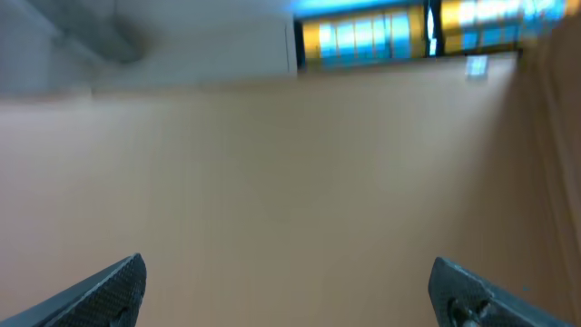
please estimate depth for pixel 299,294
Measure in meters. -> 0.496 m.
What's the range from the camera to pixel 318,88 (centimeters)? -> 54.3 cm.
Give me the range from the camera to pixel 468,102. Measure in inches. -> 19.4 in.
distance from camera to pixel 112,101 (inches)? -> 24.0 in.
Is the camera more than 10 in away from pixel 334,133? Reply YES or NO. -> YES.
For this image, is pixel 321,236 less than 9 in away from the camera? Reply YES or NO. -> NO.
